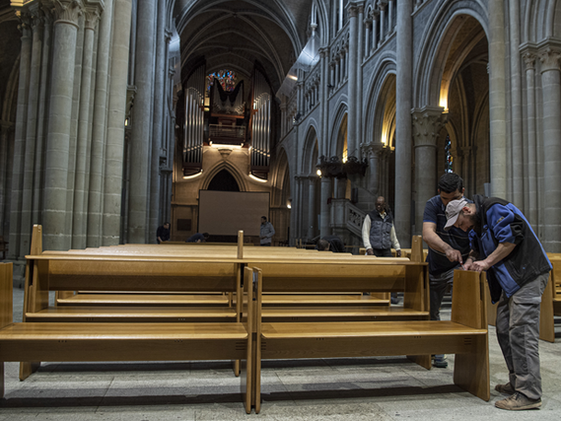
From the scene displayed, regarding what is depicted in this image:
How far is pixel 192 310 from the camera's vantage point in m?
3.51

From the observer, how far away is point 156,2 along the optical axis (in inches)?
523

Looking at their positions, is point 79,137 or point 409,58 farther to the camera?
point 409,58

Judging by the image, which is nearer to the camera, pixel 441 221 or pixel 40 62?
pixel 441 221

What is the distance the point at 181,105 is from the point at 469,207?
34.3m

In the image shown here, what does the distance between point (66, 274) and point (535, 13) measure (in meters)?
9.20

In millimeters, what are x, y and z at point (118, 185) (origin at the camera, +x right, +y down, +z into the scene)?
(-2696, -413, 7977)

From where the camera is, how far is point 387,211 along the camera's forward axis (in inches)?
256

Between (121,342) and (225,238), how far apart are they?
1023 inches

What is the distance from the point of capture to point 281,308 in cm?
380

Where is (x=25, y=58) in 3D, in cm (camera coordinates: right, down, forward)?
(-369, -220, 697)

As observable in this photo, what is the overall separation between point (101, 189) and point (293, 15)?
21.7m

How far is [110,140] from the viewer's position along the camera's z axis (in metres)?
7.68

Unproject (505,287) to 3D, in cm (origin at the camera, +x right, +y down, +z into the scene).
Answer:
(134, 46, 272)

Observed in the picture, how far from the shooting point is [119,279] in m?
3.11

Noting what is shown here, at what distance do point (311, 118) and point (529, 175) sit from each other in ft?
55.4

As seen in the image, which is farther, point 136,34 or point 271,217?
point 271,217

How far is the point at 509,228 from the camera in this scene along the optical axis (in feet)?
8.56

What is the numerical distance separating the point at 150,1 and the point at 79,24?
593 centimetres

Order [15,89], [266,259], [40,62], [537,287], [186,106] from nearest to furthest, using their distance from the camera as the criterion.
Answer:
[537,287]
[266,259]
[40,62]
[15,89]
[186,106]

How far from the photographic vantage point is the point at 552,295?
14.7ft

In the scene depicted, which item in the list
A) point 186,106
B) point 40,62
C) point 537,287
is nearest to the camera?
point 537,287

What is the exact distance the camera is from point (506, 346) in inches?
116
